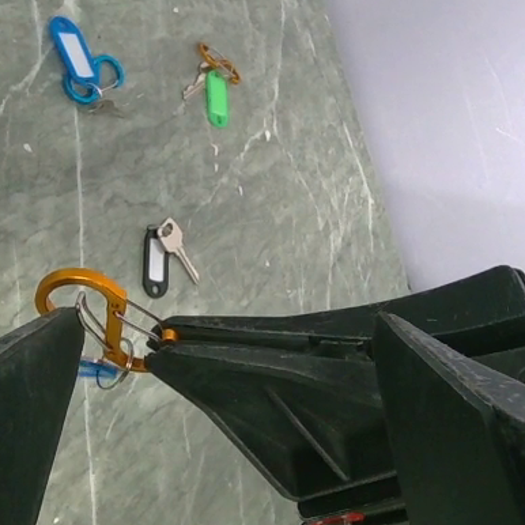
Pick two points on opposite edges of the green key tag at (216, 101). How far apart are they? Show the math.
Actual span ≈ 4.8 cm
Edges: (216, 72), (216, 127)
Span in pixels = 127 − 72 = 55 px
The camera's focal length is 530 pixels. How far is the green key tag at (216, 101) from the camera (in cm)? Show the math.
Depth = focal length × actual span ÷ span in pixels = 530 × 4.8 ÷ 55 = 46.3 cm
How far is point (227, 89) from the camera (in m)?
0.461
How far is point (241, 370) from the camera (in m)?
0.158
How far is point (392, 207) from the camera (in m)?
0.726
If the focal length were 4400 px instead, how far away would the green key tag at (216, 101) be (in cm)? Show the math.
Depth = focal length × actual span ÷ span in pixels = 4400 × 4.8 ÷ 55 = 384.0 cm
